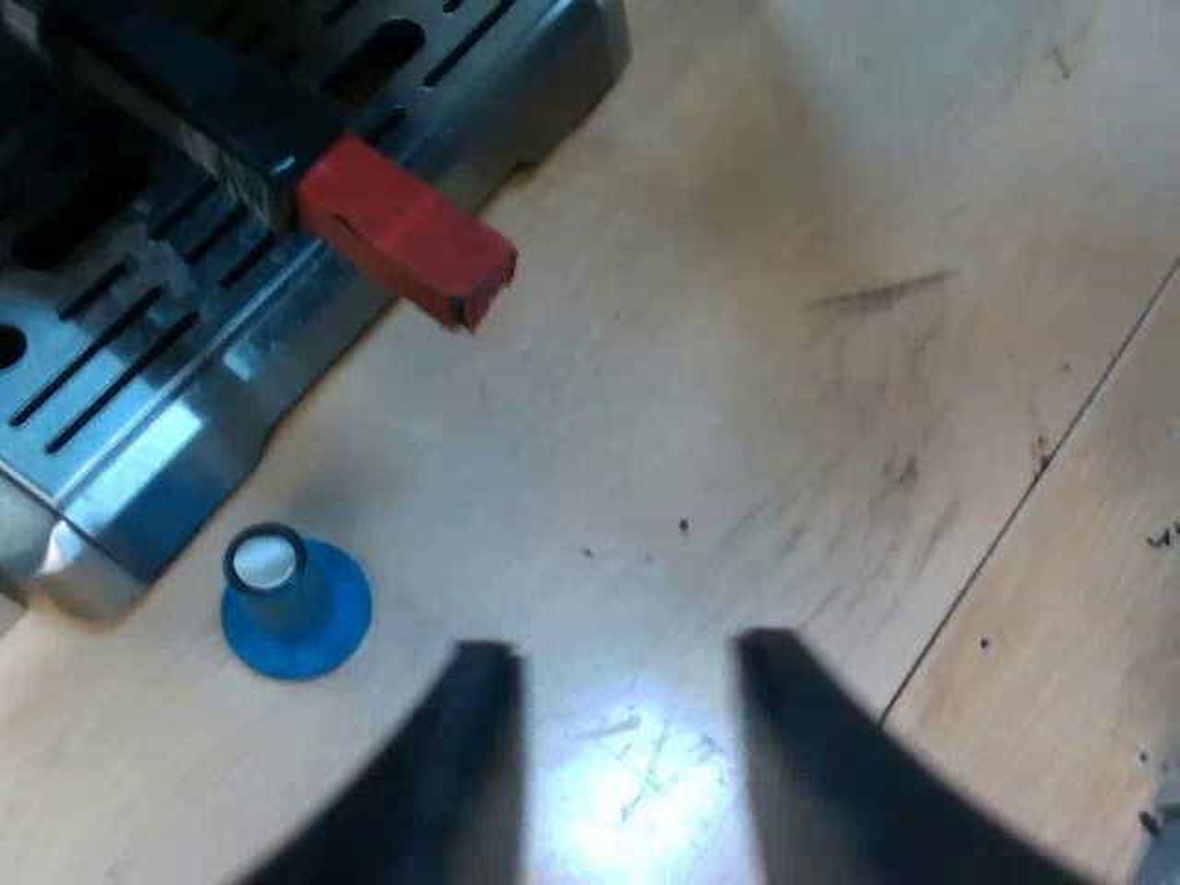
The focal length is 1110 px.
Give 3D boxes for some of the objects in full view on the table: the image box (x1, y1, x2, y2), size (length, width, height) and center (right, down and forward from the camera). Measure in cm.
1. blue round knob: [221, 524, 371, 680]; [4.8, 4.1, 6.9]; [-9.9, 5.3, 37.3] cm

